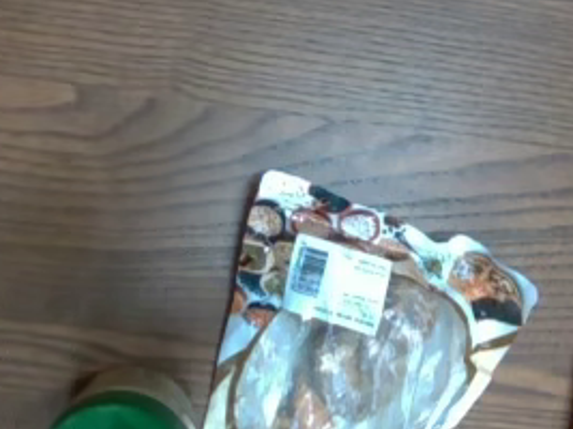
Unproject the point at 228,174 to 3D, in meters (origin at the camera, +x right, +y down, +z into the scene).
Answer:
(-0.030, -0.020, 0.366)

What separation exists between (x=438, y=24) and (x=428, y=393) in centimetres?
19.5

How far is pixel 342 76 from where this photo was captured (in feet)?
1.230

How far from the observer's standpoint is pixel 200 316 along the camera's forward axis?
36.2cm

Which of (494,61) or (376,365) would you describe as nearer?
(376,365)

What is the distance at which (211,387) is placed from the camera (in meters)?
0.362

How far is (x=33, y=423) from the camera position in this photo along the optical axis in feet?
1.151

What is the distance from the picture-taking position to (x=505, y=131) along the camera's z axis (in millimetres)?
384

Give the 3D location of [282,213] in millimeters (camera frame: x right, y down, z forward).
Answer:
(-2, 0, 356)

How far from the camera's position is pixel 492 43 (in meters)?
0.385

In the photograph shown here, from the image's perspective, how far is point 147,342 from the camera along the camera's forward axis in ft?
1.177

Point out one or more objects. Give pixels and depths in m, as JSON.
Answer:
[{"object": "barcode label", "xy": [340, 277], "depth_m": 0.339}]

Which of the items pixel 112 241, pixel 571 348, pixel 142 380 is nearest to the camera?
pixel 142 380

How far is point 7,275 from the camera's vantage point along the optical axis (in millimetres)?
352

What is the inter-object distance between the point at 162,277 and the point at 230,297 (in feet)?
0.122

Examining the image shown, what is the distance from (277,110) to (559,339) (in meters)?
0.199

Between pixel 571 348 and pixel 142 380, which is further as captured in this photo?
pixel 571 348

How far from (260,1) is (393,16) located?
71 millimetres
